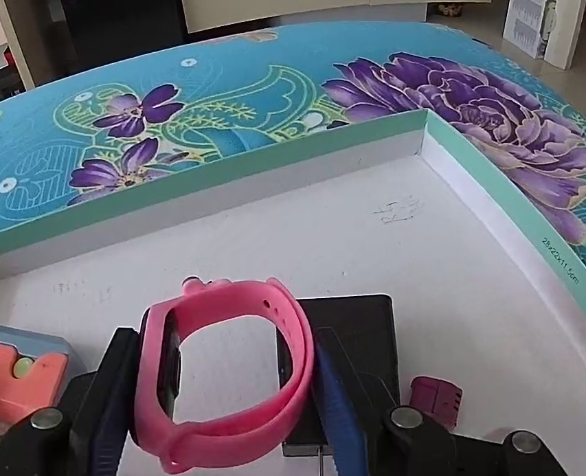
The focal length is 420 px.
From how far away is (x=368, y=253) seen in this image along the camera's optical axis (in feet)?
0.656

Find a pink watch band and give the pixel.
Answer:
(223, 370)

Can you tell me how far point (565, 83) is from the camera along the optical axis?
127.9 centimetres

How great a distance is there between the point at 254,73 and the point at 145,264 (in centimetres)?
18.6

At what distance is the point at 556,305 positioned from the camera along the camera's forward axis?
0.561 ft

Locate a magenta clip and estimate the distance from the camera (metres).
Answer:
(433, 394), 0.141 metres

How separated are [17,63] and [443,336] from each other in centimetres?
99.7

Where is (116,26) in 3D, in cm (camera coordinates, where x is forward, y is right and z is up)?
(102.7, -48.8, 61.7)

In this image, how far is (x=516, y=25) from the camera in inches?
54.26

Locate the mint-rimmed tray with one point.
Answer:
(498, 185)

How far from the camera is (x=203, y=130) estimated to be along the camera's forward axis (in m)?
0.267

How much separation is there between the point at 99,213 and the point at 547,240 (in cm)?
21.6

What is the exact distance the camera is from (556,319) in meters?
0.169

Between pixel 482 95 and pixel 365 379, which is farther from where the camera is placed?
pixel 482 95

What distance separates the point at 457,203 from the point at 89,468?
213 millimetres

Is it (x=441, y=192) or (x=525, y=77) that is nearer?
(x=441, y=192)

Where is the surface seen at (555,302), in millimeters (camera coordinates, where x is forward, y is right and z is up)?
(171, 126, -30)

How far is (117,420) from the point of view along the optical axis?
0.257ft

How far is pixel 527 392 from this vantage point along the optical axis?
0.149m

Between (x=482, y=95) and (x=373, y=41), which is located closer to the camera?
(x=482, y=95)

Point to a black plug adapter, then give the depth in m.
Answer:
(354,329), 0.140 m
